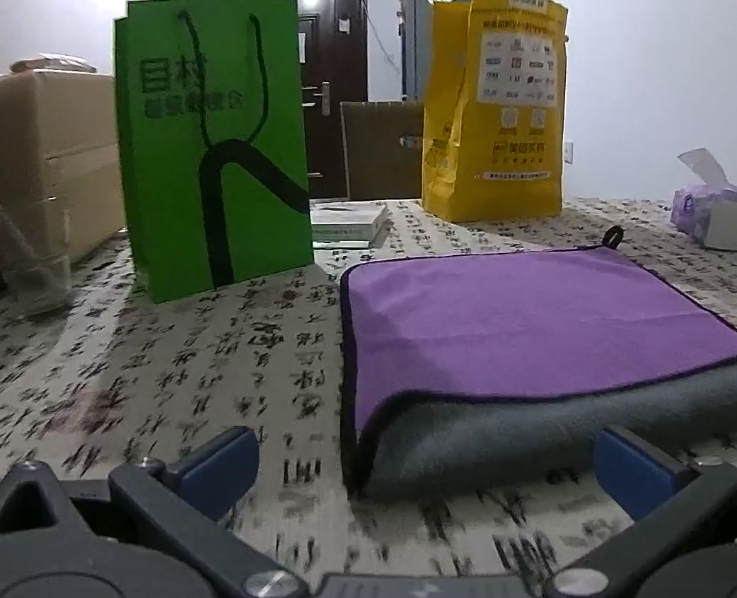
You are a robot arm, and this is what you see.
what depth is the green paper bag seen at (x=211, y=141) at
Report lengths in meters. Estimated at 0.45 metres.
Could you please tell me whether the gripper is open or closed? The gripper is open.
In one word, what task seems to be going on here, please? Folding
Calculate the distance from the purple towel seen at (x=523, y=324) to the green paper bag seen at (x=211, y=141). Report lengths in meters. Around 0.31 metres, point to point.
Find the real distance, not the image one, between the yellow bag seen at (x=494, y=105) and pixel (x=534, y=4). Report lengths in meters. Somewhere around 0.15 metres.
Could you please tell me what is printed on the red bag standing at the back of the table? That bag is yellow, not red.
Assess if the purple towel seen at (x=523, y=324) is at a larger distance from the camera than the yellow bag seen at (x=494, y=105). no
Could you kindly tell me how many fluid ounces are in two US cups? Two US cups hold 16 US fluid ounces.
